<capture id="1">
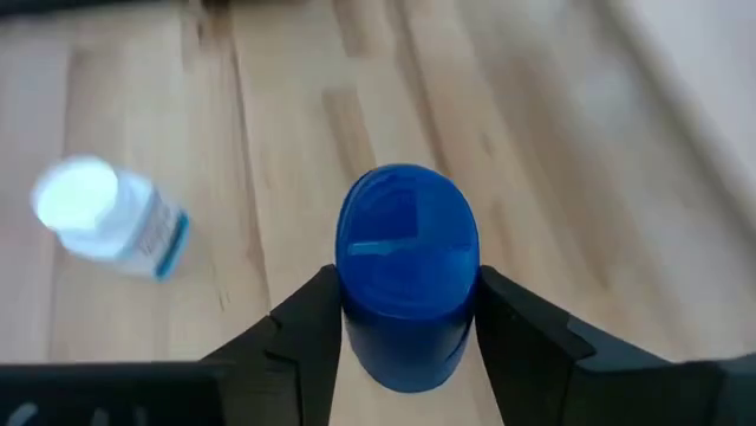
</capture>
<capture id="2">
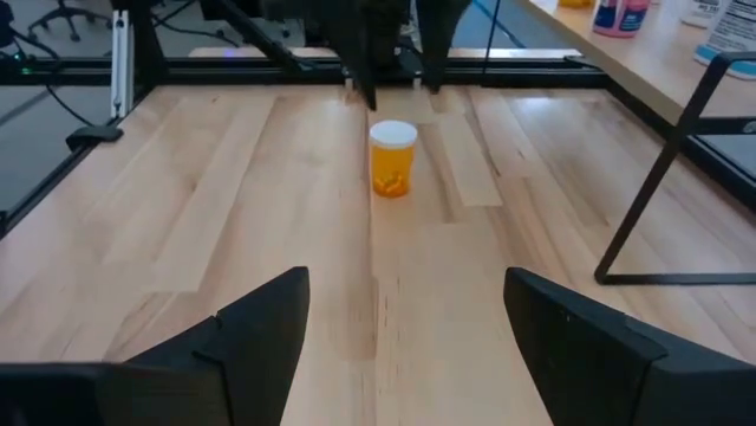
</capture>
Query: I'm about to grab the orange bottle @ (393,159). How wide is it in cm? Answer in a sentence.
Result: The estimated width of the orange bottle @ (393,159) is 4.1 cm.
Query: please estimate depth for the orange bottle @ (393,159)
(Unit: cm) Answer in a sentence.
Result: The range from the camera to the orange bottle @ (393,159) is 36.1 cm.
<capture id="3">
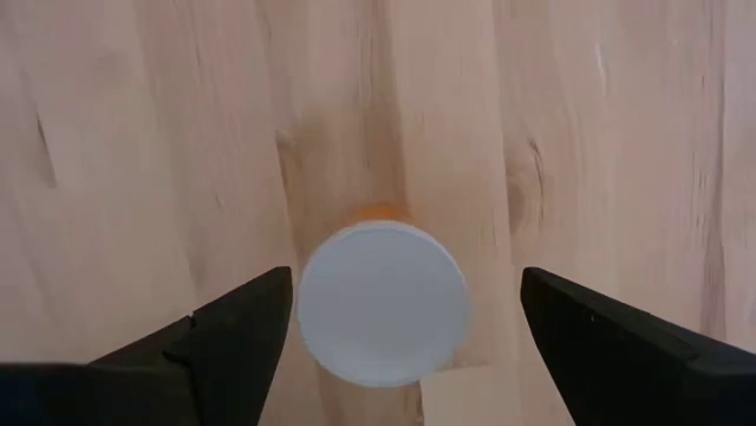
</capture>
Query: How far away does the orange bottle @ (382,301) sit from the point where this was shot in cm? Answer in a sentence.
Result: The camera is separated from the orange bottle @ (382,301) by 9.8 cm.
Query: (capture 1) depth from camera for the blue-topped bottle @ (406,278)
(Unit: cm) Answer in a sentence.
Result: The z-distance from the camera to the blue-topped bottle @ (406,278) is 8.9 cm.
